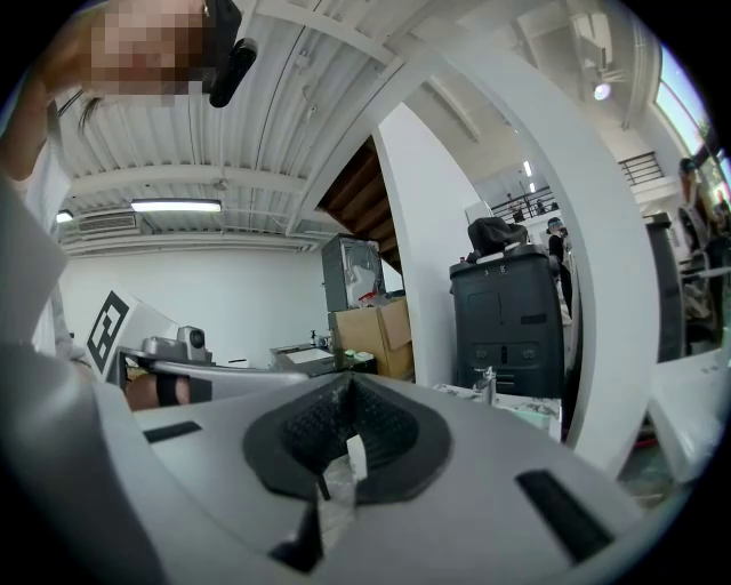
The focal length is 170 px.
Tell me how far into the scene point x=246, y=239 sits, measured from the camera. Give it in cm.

256.8 cm

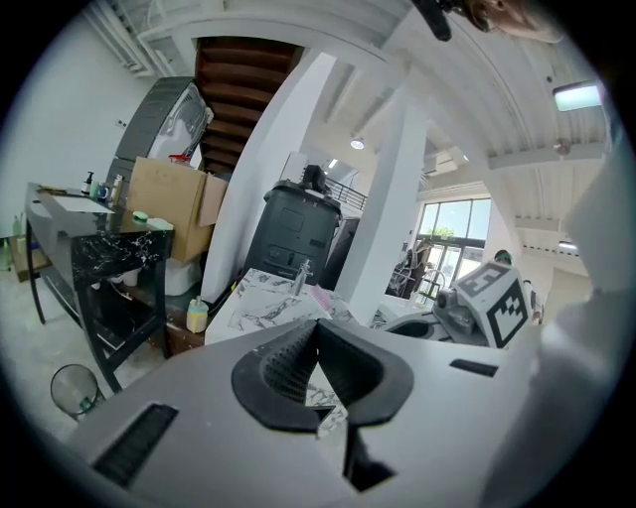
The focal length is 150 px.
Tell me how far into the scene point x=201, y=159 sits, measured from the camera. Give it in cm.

196.6 cm

